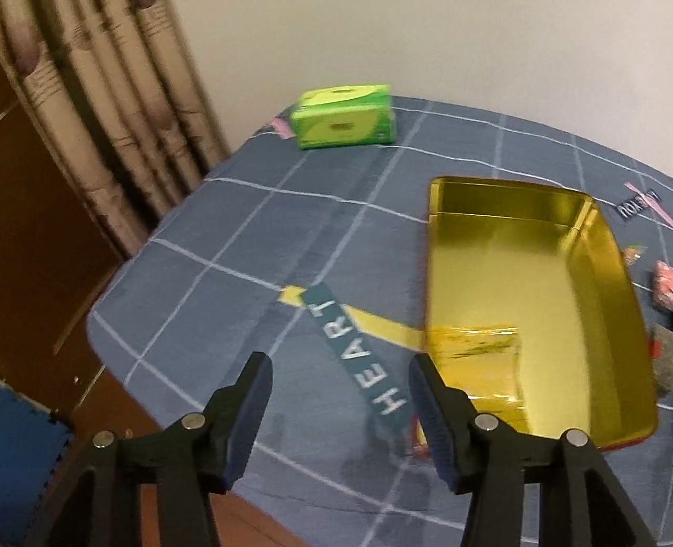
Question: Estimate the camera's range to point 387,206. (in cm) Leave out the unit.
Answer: 33

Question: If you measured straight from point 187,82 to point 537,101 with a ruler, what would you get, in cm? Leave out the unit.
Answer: 80

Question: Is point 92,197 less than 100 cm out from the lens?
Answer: Yes

